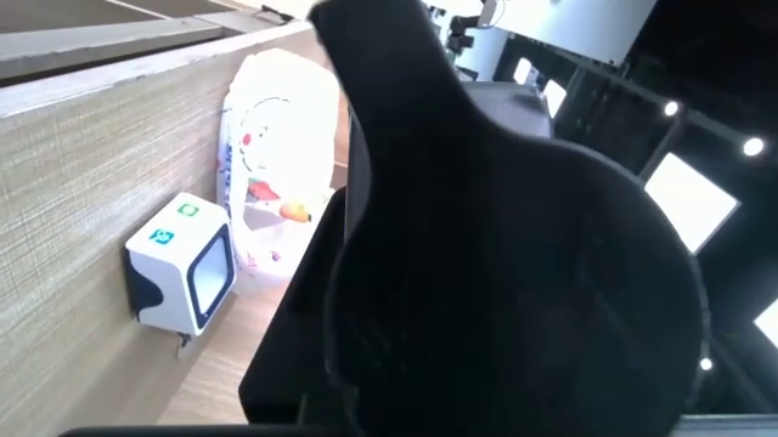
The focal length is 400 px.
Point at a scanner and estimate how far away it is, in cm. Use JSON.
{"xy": [182, 279], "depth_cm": 36.3}
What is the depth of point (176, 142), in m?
0.378
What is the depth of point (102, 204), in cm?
29.8
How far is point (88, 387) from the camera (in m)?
0.367
